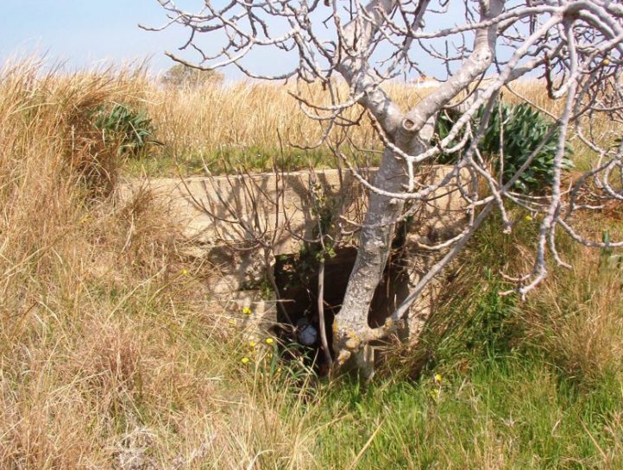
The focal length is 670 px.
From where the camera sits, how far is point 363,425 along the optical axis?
12.7 feet

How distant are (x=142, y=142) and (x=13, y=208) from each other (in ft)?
4.55

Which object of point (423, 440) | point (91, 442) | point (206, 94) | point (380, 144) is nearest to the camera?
point (91, 442)

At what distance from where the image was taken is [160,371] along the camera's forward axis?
3.38 metres

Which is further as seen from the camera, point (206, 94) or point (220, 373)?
point (206, 94)

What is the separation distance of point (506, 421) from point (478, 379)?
0.66 metres

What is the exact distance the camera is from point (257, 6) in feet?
12.0

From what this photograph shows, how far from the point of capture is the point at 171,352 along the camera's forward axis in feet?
11.7

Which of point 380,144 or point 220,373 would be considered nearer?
point 220,373

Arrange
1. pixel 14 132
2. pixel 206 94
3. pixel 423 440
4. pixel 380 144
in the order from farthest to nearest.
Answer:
pixel 206 94
pixel 380 144
pixel 14 132
pixel 423 440

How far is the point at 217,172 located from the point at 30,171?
134cm

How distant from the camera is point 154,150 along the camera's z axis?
210 inches

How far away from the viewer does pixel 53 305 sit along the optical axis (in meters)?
3.65

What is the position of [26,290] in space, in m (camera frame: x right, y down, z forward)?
(-1.58, 0.31, 3.68)

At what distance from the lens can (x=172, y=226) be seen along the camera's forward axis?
15.1ft

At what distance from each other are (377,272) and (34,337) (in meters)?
2.07

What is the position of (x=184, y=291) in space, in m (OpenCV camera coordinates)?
(-0.83, 0.37, 4.36)

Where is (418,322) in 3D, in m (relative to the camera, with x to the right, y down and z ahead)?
(0.80, 0.65, 4.94)

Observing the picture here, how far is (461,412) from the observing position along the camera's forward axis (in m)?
3.73

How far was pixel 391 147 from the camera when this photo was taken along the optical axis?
2.47m

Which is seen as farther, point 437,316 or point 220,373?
point 437,316

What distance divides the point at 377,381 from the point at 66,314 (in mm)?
2143

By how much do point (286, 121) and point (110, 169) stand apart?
1908 mm
